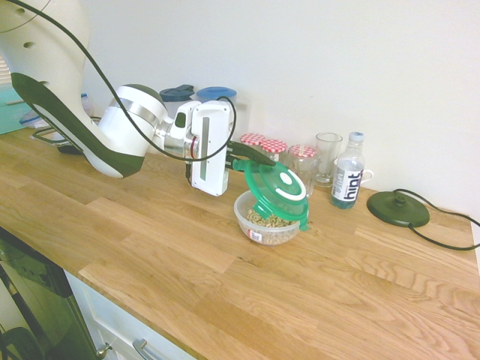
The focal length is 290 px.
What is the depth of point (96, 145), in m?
0.464
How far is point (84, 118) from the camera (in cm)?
42.7
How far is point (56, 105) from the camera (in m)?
0.383
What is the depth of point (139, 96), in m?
0.533
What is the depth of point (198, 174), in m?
0.642
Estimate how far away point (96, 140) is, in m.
0.460
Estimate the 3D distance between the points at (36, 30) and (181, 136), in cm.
29.6
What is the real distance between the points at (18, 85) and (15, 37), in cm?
6.8
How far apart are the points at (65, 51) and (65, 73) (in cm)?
2.7
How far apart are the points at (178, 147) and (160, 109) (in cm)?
8.1
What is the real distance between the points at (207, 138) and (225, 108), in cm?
7.4
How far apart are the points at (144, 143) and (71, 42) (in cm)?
22.0
